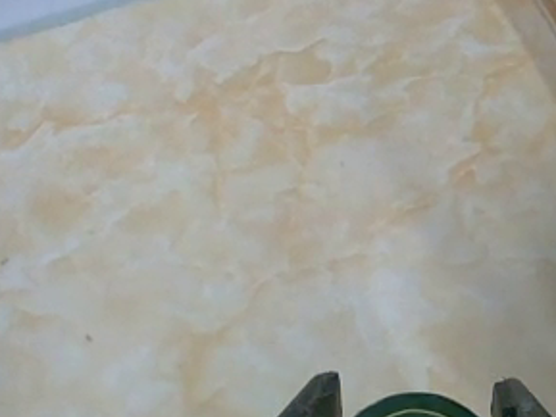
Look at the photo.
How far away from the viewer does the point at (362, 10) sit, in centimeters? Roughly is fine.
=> It's about 42 cm away.
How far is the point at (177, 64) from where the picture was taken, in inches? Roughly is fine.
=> 16 in from the camera.
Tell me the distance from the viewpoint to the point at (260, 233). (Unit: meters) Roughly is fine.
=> About 0.35 m.
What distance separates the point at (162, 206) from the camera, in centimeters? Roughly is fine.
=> 36 cm.
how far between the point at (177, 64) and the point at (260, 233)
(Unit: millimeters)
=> approx 114 mm
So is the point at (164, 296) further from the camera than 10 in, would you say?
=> Yes.
